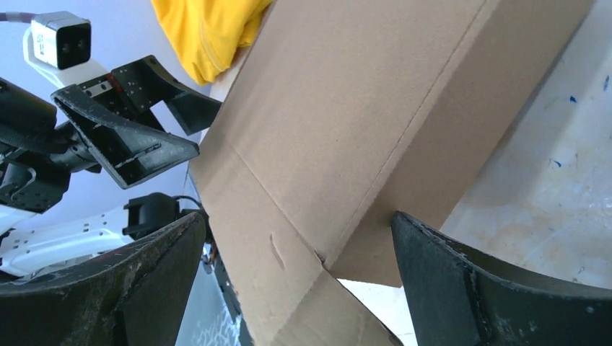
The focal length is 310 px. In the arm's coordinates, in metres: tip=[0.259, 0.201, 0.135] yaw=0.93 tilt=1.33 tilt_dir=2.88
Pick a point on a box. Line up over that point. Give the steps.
Box: at (383, 86)
Where the gripper would land: (320, 219)
Error right in the picture ~ 0.032 m
Error up in the picture ~ 0.065 m
Picture right, in the arm's axes = (cos(yaw), sin(yaw)) = (cos(0.93), sin(0.93)) = (0.598, 0.802)
Picture up, in the arm's axes = (-sin(yaw), cos(yaw)) = (-0.802, 0.598)
Move = error right * picture right + error up * picture up = 0.032 * (0.598, 0.802) + 0.065 * (-0.802, 0.598) = (-0.033, 0.065) m
Goal = tip + move = (0.259, 0.201) + (-0.033, 0.065) = (0.226, 0.266) m
Distance to move = sqrt((-0.033)**2 + 0.065**2) = 0.073 m
Lined up before the move (within 0.02 m)? 0.073 >= 0.02, so no
